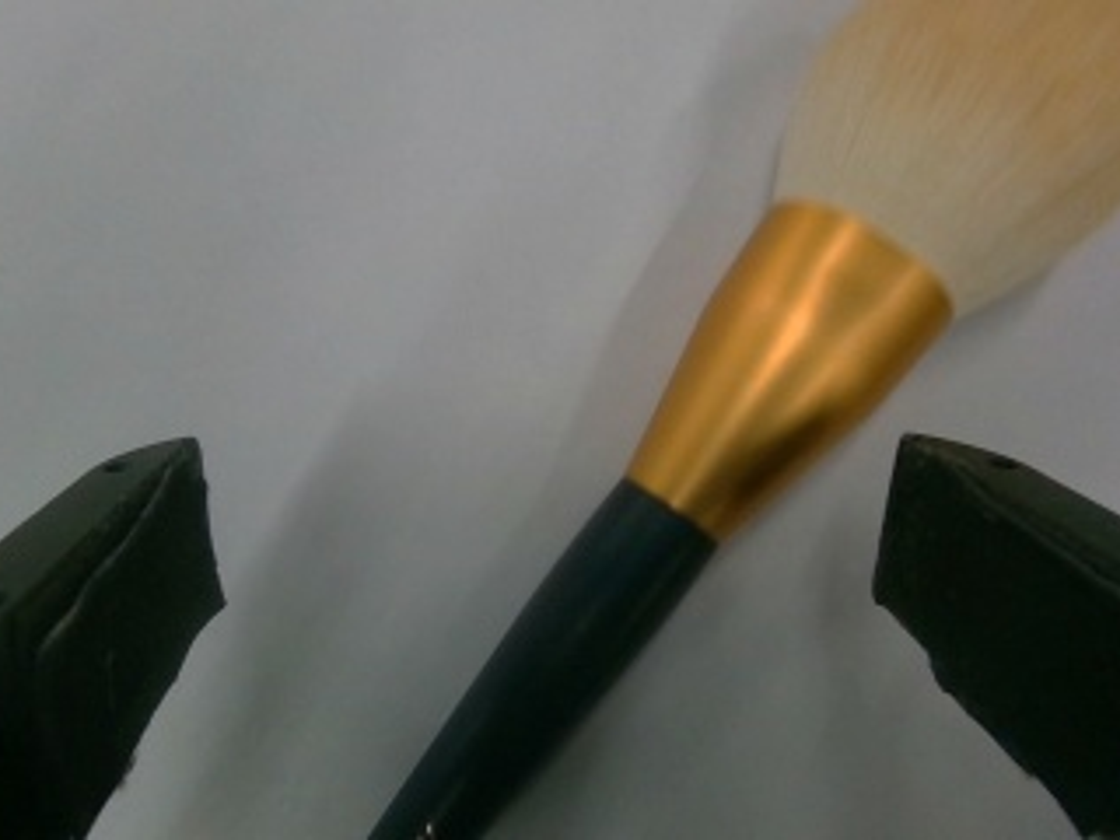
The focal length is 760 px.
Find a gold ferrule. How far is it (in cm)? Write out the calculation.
Location: (824, 320)
Edge pixels: (686, 514), (881, 235)
Span in pixels = √((881 - 686)² + (514 - 235)²) = 340 px
True span ≈ 4.5 cm
Depth = focal length · true span / span in pixels = 760 · 4.5 / 340 = 10.1 cm
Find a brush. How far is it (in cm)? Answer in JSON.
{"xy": [988, 110], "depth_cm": 9.5}
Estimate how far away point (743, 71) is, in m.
0.131
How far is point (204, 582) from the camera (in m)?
0.091
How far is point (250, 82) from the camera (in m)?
0.136
